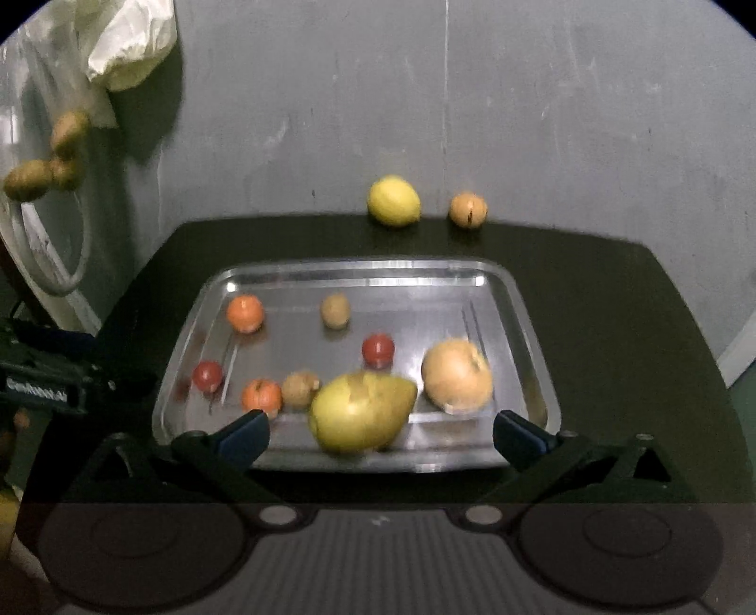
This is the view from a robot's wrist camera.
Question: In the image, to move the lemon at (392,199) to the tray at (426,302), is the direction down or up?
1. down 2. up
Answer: 1.

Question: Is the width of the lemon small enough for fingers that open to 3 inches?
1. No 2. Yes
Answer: 2.

